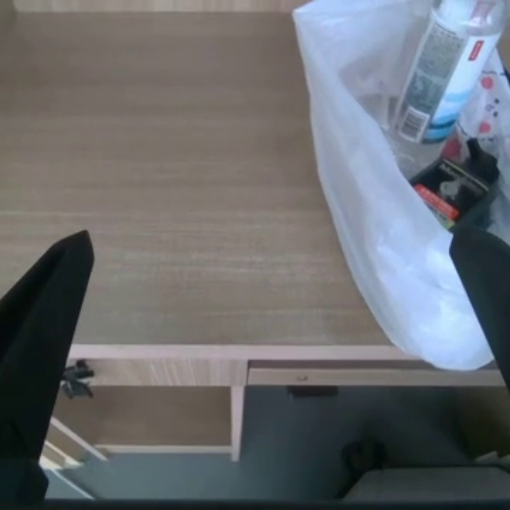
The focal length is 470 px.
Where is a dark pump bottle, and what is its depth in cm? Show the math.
Position in the image: (455, 186)
Opposite edges: (444, 159), (489, 219)
Size in pixels = √((489 − 444)² + (219 − 159)²) = 75 px
True size ≈ 6.6 cm
Depth = focal length × true size ÷ size in pixels = 470 × 6.6 ÷ 75 = 41.4 cm
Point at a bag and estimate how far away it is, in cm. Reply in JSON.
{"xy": [360, 34], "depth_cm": 44.8}
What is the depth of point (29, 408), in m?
0.092
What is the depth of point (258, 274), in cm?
39.7
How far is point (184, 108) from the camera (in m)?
0.512
